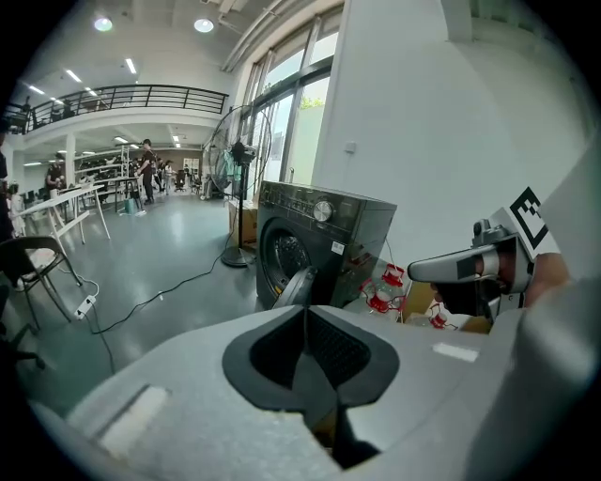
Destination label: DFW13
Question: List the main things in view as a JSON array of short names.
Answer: ["washing machine", "standing fan", "window", "chair", "white table", "power strip", "cable", "balcony railing", "ceiling lights", "people", "cardboard box", "gripper", "black and white marker"]

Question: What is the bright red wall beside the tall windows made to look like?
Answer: The wall is white, not red.

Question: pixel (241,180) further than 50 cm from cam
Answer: yep

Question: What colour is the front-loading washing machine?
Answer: Dark grey or black

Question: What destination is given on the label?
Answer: DFW13

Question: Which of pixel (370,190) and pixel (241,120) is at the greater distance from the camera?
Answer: pixel (241,120)

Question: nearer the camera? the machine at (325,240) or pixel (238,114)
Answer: the machine at (325,240)

